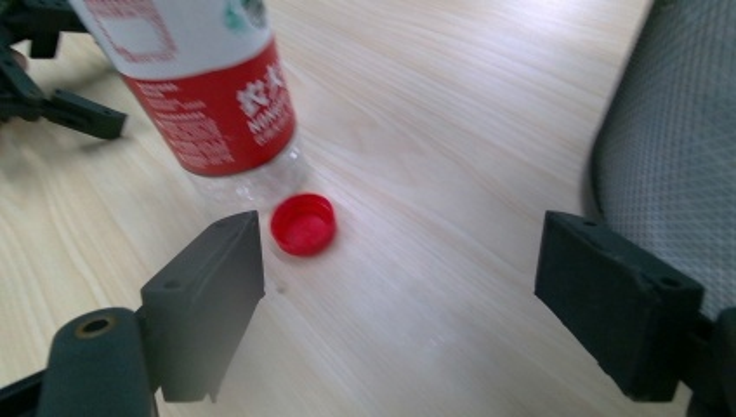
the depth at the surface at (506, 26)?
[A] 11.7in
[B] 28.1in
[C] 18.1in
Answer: A
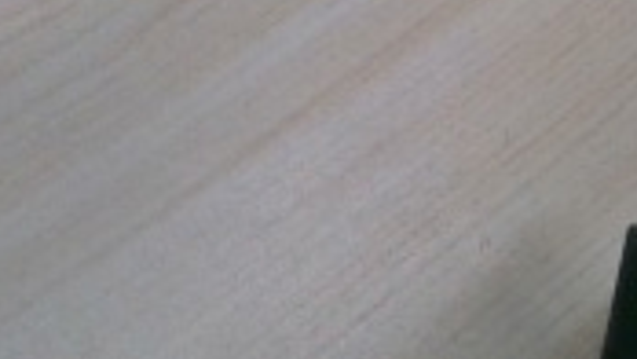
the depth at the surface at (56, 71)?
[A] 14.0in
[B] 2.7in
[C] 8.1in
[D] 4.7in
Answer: D
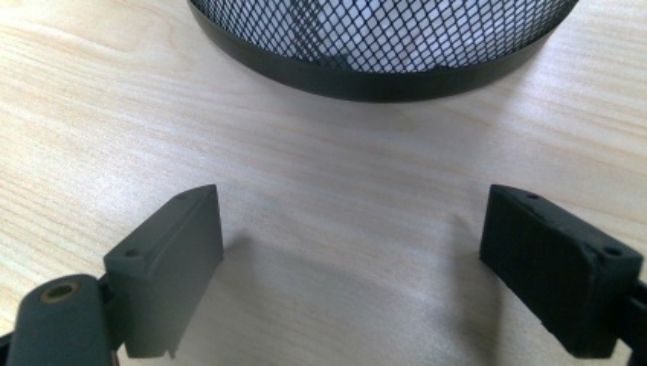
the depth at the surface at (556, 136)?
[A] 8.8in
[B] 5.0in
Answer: B
